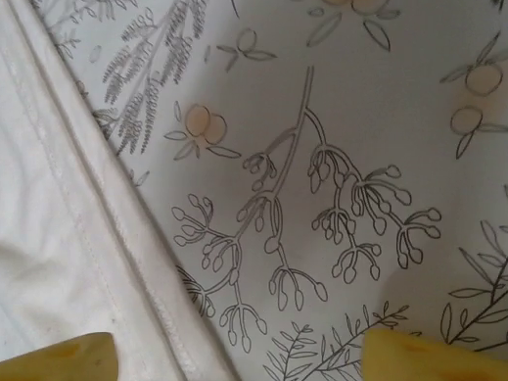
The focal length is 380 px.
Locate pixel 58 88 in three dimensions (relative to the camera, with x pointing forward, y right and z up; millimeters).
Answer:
(166, -87, 45)

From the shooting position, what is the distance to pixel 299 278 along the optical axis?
0.11 m

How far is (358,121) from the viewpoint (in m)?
0.10

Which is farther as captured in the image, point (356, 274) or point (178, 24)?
point (178, 24)

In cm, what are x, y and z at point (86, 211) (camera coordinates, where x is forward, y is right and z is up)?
(16.0, -7.2, -0.9)

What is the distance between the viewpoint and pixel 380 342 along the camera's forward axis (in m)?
0.09

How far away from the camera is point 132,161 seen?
143 mm

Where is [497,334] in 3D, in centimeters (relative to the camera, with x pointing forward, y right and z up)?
(8.5, 5.3, -3.2)

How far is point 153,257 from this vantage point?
0.457 ft

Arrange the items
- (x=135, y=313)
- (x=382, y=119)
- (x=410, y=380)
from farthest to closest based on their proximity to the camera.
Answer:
(x=135, y=313), (x=382, y=119), (x=410, y=380)

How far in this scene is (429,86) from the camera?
9.0 cm

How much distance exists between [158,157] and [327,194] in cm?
6.4

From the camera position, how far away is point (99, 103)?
0.15 meters

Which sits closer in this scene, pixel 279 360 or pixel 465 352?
pixel 465 352

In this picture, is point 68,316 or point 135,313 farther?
point 68,316

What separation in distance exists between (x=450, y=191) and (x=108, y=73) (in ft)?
0.41

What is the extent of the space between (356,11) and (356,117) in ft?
0.09

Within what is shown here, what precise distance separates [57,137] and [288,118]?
4.53 inches

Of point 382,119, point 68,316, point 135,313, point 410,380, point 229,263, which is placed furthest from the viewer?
point 68,316

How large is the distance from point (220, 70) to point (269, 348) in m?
0.09

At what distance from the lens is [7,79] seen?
0.621ft

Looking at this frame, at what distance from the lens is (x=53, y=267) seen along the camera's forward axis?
17.6 cm

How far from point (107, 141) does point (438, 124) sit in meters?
0.12
